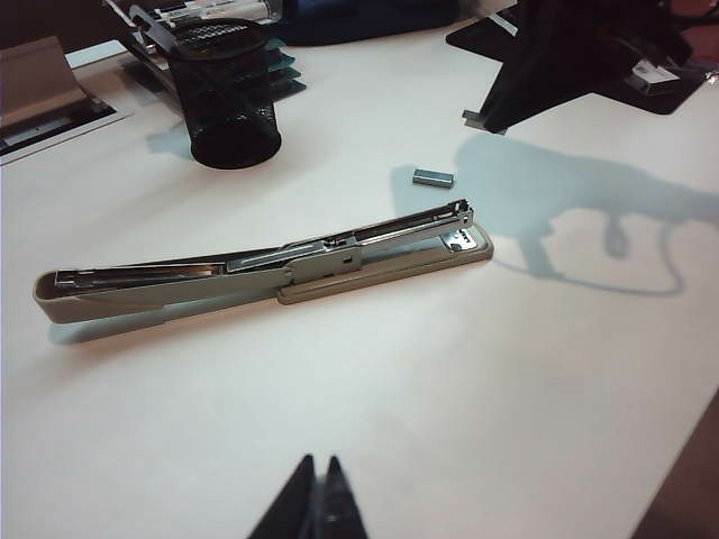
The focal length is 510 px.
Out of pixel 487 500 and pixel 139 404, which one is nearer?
pixel 487 500

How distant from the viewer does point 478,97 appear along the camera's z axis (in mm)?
546

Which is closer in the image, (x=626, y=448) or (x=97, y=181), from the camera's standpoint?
(x=626, y=448)

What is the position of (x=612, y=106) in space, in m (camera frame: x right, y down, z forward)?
(0.251, -0.170, 0.529)

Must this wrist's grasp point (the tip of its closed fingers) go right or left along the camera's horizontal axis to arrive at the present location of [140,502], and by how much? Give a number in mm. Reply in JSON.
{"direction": "left", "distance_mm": 103}

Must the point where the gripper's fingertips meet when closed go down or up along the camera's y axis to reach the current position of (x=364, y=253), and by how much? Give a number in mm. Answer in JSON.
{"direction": "up", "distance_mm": 50}

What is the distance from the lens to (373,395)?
0.292 meters

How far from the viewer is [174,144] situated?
48.4 cm

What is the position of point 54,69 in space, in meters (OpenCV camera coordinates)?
(-0.333, -0.214, 0.541)

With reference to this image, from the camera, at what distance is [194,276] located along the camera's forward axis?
315 mm

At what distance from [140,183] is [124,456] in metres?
0.253

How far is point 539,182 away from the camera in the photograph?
436mm

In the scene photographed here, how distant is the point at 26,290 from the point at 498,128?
0.337 meters

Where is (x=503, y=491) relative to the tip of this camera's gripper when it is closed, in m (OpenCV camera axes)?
(0.076, 0.071, 0.159)

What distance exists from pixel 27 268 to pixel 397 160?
0.303 metres

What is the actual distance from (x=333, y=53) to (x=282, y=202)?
0.981ft

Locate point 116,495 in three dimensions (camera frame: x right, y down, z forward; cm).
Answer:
(-12.5, 11.1, 25.4)

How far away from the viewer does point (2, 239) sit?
0.390m

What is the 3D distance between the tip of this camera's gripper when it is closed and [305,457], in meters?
0.177

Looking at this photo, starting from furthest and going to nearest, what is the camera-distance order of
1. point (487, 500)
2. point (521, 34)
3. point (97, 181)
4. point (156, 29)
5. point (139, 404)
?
1. point (97, 181)
2. point (156, 29)
3. point (521, 34)
4. point (139, 404)
5. point (487, 500)

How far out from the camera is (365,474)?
0.854ft

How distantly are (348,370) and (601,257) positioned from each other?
8.04 inches

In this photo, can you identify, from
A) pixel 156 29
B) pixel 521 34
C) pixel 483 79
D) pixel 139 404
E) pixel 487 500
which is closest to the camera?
pixel 487 500

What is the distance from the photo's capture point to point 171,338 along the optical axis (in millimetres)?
322

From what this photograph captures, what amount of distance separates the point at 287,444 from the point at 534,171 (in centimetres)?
31.4

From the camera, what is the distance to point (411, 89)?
56.1 centimetres

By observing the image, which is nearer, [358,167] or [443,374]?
[443,374]
